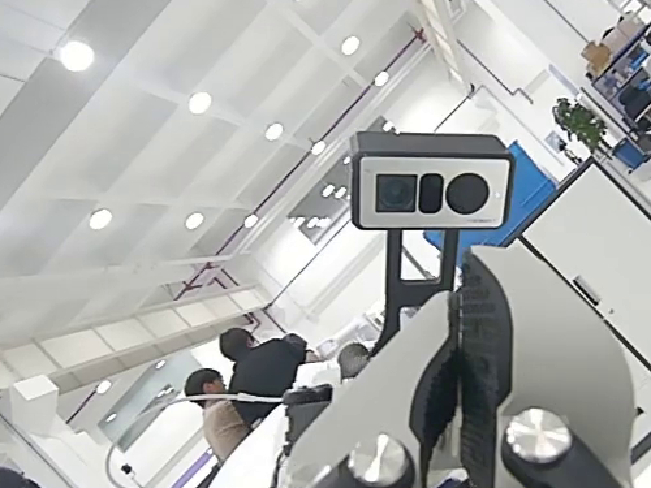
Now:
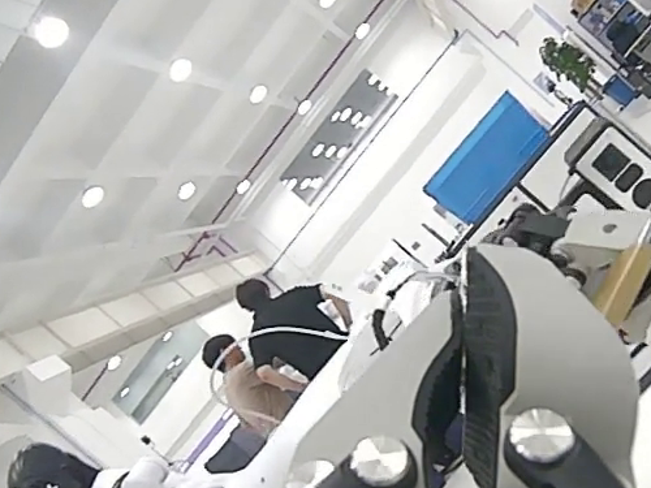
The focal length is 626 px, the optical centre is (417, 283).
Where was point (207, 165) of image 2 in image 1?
[217, 197]
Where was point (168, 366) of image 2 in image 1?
[158, 394]
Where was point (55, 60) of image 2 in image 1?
[77, 83]
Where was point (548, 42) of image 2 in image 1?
[562, 102]
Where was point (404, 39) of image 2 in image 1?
[421, 90]
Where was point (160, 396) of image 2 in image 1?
[147, 424]
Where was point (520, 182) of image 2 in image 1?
[522, 234]
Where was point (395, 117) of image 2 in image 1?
hidden
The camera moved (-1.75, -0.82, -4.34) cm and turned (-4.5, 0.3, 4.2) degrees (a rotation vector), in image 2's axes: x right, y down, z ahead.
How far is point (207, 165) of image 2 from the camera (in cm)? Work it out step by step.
In image 1: (217, 197)
Lens distortion: small
Without the rotation = (217, 197) rotated by (4.5, -0.3, -4.2) degrees = (203, 161)
Disparity in x = 203 − 207 = -4 px, too small to triangulate
Depth ≈ 604.7 cm
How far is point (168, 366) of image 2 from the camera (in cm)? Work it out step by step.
In image 1: (158, 394)
Lens distortion: small
Without the rotation = (158, 394) rotated by (4.5, -0.3, -4.2) degrees = (164, 363)
Disparity in x = 164 − 168 = -4 px, too small to triangulate
Depth ≈ 608.4 cm
